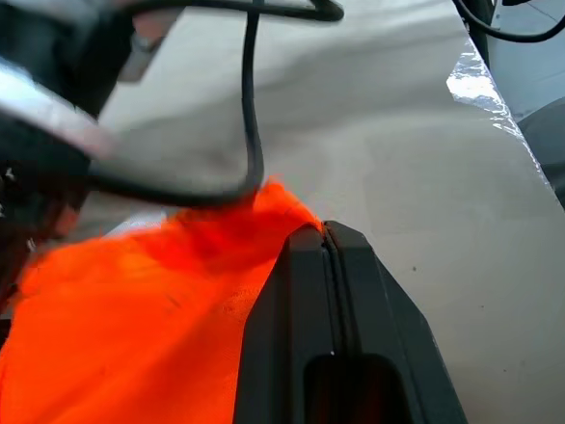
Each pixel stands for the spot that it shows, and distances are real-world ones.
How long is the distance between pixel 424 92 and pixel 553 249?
0.094 metres

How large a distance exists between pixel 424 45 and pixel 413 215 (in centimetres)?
11.5

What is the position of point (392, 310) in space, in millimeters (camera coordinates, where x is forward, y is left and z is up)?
(64, -19, -17)

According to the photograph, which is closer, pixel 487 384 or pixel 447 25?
pixel 487 384

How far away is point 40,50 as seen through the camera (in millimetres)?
118

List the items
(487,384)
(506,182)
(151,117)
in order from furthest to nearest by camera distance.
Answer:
1. (151,117)
2. (506,182)
3. (487,384)

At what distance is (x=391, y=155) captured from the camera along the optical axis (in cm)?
16.4

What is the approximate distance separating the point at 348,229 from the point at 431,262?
0.058 metres

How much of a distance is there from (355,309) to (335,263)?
0.041 feet

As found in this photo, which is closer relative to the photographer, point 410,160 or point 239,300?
point 239,300

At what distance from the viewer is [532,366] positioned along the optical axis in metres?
0.107

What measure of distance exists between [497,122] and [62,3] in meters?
0.173

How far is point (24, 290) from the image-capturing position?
0.136 metres

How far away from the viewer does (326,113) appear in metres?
0.186

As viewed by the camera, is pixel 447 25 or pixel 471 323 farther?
pixel 447 25

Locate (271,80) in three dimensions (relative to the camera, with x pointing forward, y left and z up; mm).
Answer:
(208, 6, 72)

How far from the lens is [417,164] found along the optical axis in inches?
6.25

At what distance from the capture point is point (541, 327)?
11.2 centimetres

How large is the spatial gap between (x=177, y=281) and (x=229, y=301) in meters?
0.022

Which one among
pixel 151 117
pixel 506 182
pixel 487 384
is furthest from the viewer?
pixel 151 117

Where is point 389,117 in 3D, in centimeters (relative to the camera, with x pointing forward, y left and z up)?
(17.8, -5.0, 4.5)

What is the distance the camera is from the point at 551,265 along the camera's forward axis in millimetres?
124

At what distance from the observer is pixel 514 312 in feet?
0.382
